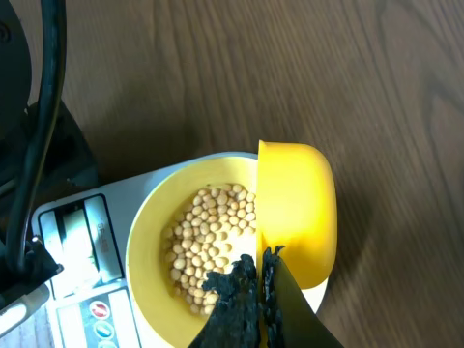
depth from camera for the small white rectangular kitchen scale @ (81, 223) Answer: around 24.1 cm
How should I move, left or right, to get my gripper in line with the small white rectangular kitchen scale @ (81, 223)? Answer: left
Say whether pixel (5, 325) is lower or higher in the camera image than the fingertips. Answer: lower
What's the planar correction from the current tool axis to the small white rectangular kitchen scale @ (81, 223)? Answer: left by 13.1 cm and down by 6.5 cm
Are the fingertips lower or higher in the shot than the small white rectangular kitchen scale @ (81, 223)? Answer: lower
